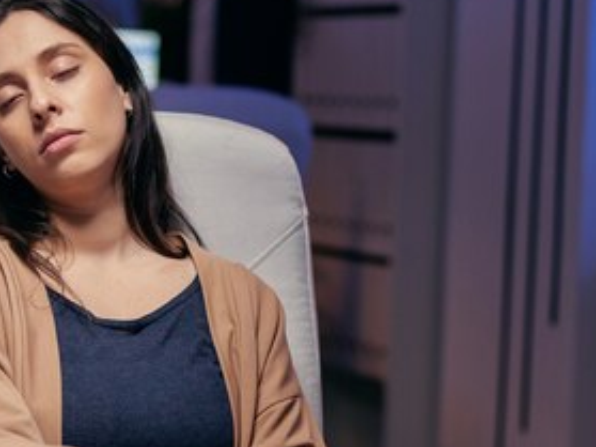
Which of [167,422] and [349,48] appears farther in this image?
[349,48]

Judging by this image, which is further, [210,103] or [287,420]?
[210,103]

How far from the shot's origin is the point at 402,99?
4.72 meters

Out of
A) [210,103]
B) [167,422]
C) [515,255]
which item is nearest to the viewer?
[167,422]

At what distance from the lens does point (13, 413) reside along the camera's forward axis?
1710 millimetres

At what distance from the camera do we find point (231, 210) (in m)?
2.16

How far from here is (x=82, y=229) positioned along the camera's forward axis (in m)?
2.03

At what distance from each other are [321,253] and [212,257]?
306cm

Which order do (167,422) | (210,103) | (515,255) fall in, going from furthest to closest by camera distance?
1. (515,255)
2. (210,103)
3. (167,422)

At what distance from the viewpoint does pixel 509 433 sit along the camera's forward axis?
462cm

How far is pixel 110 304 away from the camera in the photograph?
1961 mm

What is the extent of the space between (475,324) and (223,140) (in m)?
2.61

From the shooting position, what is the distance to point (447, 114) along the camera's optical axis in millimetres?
4802

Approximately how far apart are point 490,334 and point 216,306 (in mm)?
2743

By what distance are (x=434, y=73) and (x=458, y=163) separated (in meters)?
0.25

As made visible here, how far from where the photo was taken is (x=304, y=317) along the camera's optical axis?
2.15 metres

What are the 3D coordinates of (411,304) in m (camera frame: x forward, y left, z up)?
(4.79, -0.31, -0.22)

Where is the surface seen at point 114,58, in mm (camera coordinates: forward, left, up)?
(2071, 219, 196)

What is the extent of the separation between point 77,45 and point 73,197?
0.18 metres

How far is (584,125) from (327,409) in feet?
4.28

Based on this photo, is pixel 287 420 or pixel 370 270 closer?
pixel 287 420

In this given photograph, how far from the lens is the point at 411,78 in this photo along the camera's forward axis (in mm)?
4726

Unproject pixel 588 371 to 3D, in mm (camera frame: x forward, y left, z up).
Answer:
(4461, -734, -374)
